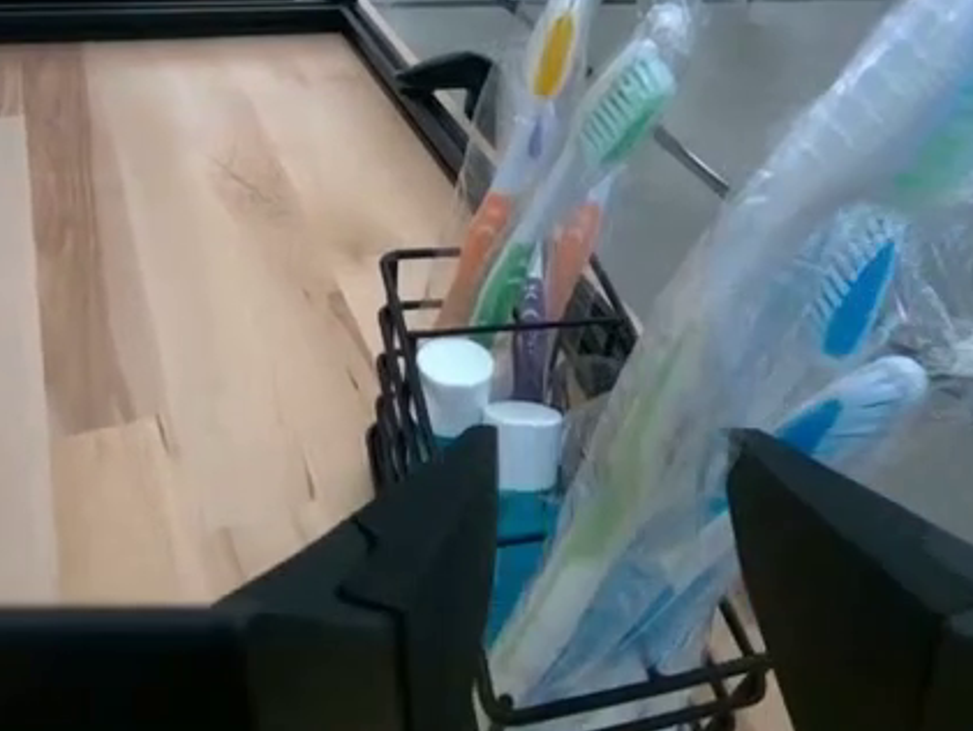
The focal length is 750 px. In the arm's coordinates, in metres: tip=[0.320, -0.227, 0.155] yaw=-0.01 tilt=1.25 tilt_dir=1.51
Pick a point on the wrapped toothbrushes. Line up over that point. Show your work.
Wrapped toothbrushes: at (694, 486)
Going straight down, the gripper lands at: (545, 663)
Error right in the picture: about 0.022 m
Error up in the picture: about 0.016 m
Picture right, in the arm's axes = (cos(yaw), sin(yaw)) = (cos(-0.01), sin(-0.01)) = (1.000, -0.010)
Picture up, in the arm's axes = (-sin(yaw), cos(yaw)) = (0.010, 1.000)
Move = error right * picture right + error up * picture up = 0.022 * (1.000, -0.010) + 0.016 * (0.010, 1.000) = (0.022, 0.016) m
Target = tip + move = (0.320, -0.227) + (0.022, 0.016) = (0.342, -0.211) m
Length of the move = sqrt(0.022^2 + 0.016^2) = 0.027 m
Lined up before the move (within 0.02 m)? 0.027 >= 0.02, so no
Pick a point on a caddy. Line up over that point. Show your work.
Caddy: at (495, 260)
Going straight down, the gripper lands at: (545, 663)
Error right in the picture: about -0.018 m
Error up in the picture: about 0.114 m
Picture right, in the arm's axes = (cos(yaw), sin(yaw)) = (cos(-0.01), sin(-0.01)) = (1.000, -0.010)
Picture up, in the arm's axes = (-sin(yaw), cos(yaw)) = (0.010, 1.000)
Move = error right * picture right + error up * picture up = -0.018 * (1.000, -0.010) + 0.114 * (0.010, 1.000) = (-0.017, 0.114) m
Target = tip + move = (0.320, -0.227) + (-0.017, 0.114) = (0.303, -0.113) m
Length of the move = sqrt((-0.017)^2 + 0.114^2) = 0.115 m
Lined up before the move (within 0.02 m)? 0.115 >= 0.02, so no
